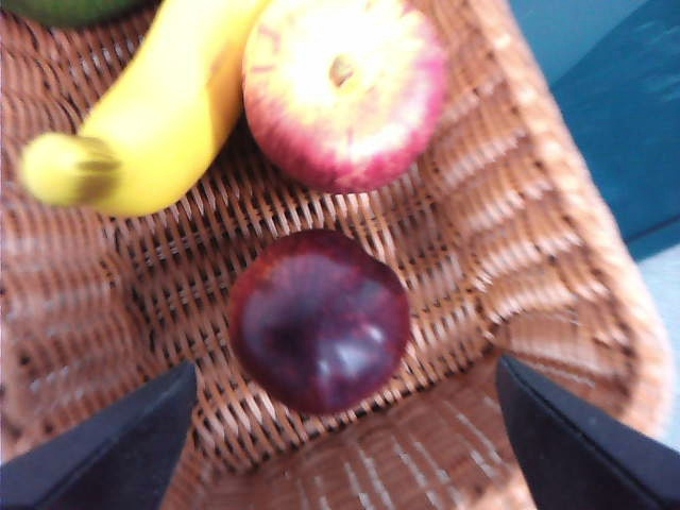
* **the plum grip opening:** 6 cm
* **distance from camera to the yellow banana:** 14 cm
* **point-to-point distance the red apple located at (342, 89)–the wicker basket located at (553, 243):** 9 cm
